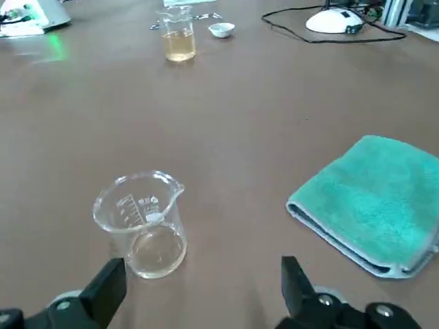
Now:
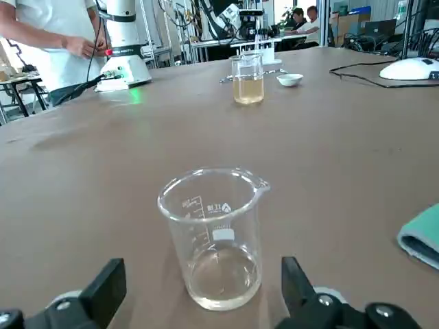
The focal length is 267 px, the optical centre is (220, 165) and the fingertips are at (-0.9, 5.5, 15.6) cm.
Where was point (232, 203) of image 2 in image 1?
[158, 195]
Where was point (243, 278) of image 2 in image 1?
[173, 250]
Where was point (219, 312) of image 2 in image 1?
[157, 279]
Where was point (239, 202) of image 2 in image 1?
[163, 196]
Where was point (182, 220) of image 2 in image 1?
[118, 231]
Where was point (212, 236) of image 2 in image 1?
[146, 219]
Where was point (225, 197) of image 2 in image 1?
[152, 192]
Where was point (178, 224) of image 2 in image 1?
[115, 234]
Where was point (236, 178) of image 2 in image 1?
[157, 180]
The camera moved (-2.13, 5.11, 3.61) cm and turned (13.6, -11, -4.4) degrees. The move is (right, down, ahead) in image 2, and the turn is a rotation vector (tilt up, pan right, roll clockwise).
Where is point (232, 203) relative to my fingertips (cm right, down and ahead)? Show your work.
Match in image 1: (158, 195)
Lens distortion: small
Corrected for the turn = (158, 195) rotated by (-13.6, 11, 4.4) degrees = (204, 257)
Disparity in y = 257 - 203 = 54 px
Pixels from centre = 257 - 165 = 92 px
Depth = (focal length · move down - pixels from centre · move ahead) / disparity = (267 · 5.11 - 92 · 3.61) / 54 = (1364.37 - 332.12) / 54 = 1032.25 / 54 = 19.1 cm
Right of the camera = (x - centre x) · depth / focal length = (232 - 220) · 19.1 / 267 = 0.9 cm
Down from the camera = (y - centre y) · depth / focal length = (203 - 165) · 19.1 / 267 = 2.7 cm
Offset = (right, down, depth) - fingertips = (0.9, 2.7, 19.1) - (-0.9, 5.5, 15.6) = (1.8, -2.8, 3.5) cm
Would closing now pinch that exact spot? no
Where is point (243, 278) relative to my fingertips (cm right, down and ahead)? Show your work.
Match in image 1: (173, 250)
Lens distortion: small
Corrected for the turn = (173, 250) rotated by (-13.6, 11, 4.4) degrees = (213, 322)
Disparity in y = 322 - 278 = 44 px
Pixels from centre = 322 - 165 = 157 px
Depth = (focal length · move down - pixels from centre · move ahead) / disparity = (267 · 5.11 - 157 · 3.61) / 44 = (1364.37 - 566.77) / 44 = 797.6 / 44 = 18.1 cm
Right of the camera = (x - centre x) · depth / focal length = (243 - 220) · 18.1 / 267 = 1.6 cm
Down from the camera = (y - centre y) · depth / focal length = (278 - 165) · 18.1 / 267 = 7.7 cm
Offset = (right, down, depth) - fingertips = (1.6, 7.7, 18.1) - (-0.9, 5.5, 15.6) = (2.5, 2.2, 2.5) cm
Would closing now pinch that exact spot? no
